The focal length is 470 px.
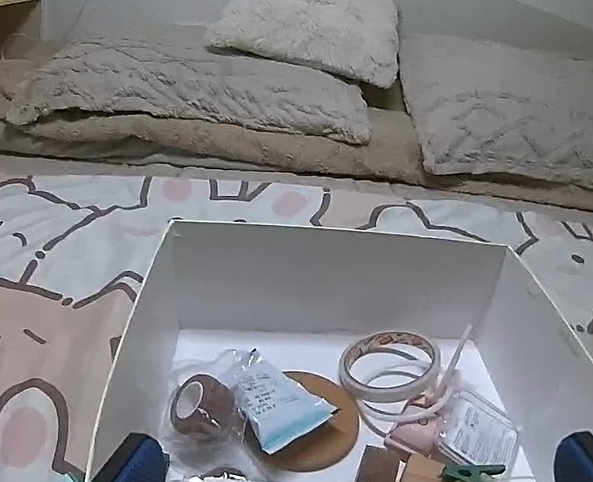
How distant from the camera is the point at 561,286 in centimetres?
58.1

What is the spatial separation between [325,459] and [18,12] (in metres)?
1.333

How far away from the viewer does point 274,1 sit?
879 millimetres

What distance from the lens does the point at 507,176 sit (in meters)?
0.838

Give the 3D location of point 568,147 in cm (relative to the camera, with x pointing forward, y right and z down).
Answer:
(83.8, 55.0, -21.0)

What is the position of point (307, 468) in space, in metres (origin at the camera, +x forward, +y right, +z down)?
(0.314, 0.005, 0.165)

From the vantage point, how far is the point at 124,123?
763 millimetres

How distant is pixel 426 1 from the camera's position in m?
1.081

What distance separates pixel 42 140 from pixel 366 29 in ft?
2.188

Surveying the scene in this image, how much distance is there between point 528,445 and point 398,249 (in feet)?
0.678

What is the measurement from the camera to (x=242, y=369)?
0.370 m

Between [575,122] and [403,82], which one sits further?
[403,82]

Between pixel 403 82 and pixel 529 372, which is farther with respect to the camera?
pixel 403 82

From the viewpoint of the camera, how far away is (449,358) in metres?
0.435

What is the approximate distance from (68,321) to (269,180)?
1.437 feet

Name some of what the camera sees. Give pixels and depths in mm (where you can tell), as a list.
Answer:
- tape ring (389,365)
- clear plastic case (481,428)
- green clothespin (473,476): 286 mm
- pale blue sachet (275,401): 331 mm
- cork coaster (330,428): 343 mm
- brown tape roll (199,401): 307 mm

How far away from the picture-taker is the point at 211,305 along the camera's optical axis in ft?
1.402

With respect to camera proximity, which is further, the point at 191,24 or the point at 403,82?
the point at 191,24
